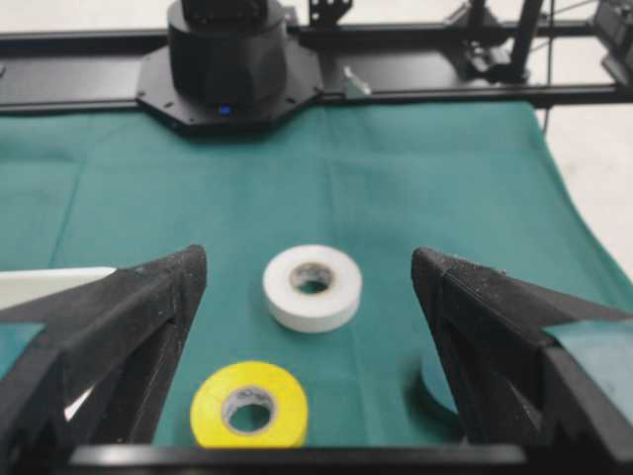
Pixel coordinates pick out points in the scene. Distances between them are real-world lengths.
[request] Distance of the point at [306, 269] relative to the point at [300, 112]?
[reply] 25.8 cm
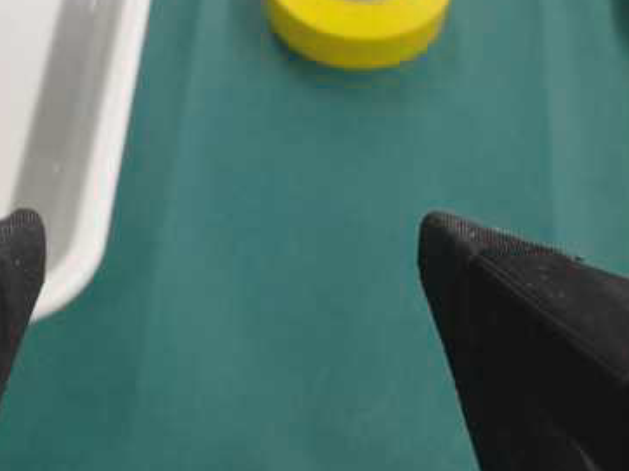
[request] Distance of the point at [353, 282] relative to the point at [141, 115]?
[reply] 10.3 cm
